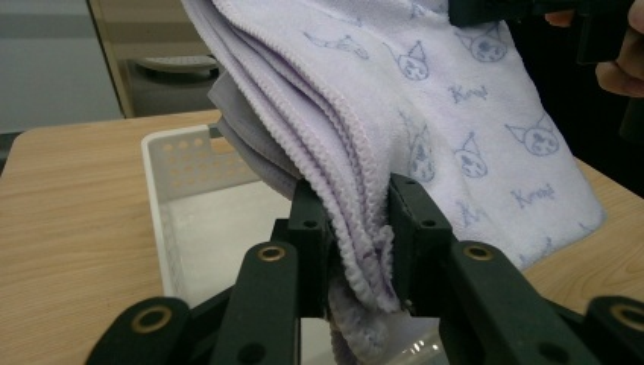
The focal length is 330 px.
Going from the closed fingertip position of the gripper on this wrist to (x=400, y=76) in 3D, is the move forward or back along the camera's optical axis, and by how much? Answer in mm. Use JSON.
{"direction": "forward", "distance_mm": 56}

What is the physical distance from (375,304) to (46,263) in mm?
342

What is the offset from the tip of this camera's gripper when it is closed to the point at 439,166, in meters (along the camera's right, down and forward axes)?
(0.040, -0.014, 0.027)

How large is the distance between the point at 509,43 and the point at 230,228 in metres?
0.295

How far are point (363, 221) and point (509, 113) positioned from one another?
140 millimetres

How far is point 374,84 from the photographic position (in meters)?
0.112

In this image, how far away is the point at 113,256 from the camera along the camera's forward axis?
0.312m

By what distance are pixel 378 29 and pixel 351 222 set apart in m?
0.128

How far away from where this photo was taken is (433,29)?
0.187 metres

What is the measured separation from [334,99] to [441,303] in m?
0.059

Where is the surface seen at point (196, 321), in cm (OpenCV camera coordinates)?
(-2.4, 2.6, 6.2)

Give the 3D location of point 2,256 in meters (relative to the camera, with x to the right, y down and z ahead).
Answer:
(-0.292, 0.067, 0.299)

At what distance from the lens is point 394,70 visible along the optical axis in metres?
0.167

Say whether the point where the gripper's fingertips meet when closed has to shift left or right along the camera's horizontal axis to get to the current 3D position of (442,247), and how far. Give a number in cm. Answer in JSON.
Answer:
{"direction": "right", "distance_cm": 1.8}

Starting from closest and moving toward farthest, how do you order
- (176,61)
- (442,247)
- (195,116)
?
(442,247) → (195,116) → (176,61)

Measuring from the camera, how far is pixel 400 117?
0.357ft

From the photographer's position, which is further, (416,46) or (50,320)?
(50,320)

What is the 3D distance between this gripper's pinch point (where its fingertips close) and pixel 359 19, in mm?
109

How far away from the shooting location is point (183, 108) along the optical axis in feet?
5.290

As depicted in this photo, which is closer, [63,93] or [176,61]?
[63,93]

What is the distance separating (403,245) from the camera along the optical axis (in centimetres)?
8.3

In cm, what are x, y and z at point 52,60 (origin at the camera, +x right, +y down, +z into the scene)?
(-92.2, -41.9, 111.7)

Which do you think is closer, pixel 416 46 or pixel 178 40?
pixel 416 46

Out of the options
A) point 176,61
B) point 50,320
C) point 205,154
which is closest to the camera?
point 50,320

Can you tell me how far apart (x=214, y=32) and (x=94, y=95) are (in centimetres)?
144.4

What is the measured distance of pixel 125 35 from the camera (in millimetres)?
1206

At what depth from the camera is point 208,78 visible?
1.878 metres
